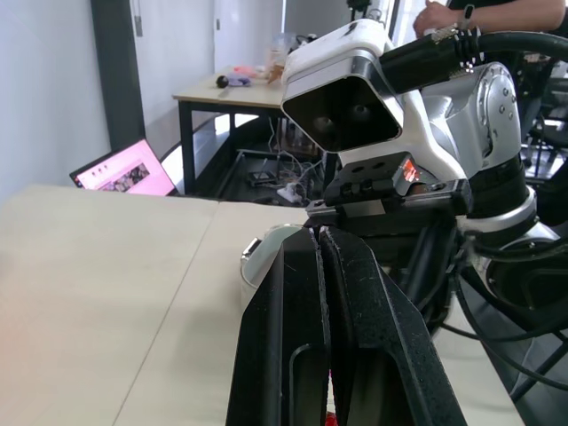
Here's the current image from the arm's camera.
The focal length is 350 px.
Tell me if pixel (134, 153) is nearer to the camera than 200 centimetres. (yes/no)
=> yes
